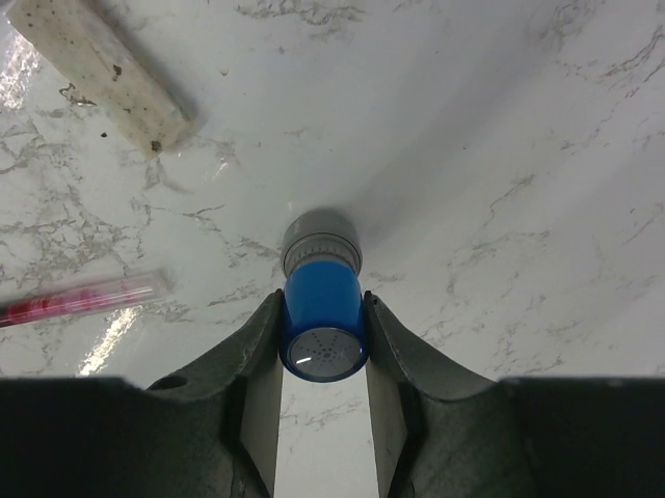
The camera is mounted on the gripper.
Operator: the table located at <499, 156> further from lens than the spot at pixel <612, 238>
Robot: no
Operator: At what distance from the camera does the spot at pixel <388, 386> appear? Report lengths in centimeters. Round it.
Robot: about 9cm
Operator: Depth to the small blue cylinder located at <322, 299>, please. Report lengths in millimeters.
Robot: about 127mm
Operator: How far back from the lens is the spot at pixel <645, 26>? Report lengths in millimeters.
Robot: about 144mm
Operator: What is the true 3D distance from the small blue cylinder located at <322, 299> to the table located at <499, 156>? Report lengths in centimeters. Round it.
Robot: about 10cm
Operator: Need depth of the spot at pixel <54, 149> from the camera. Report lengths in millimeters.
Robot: about 147mm
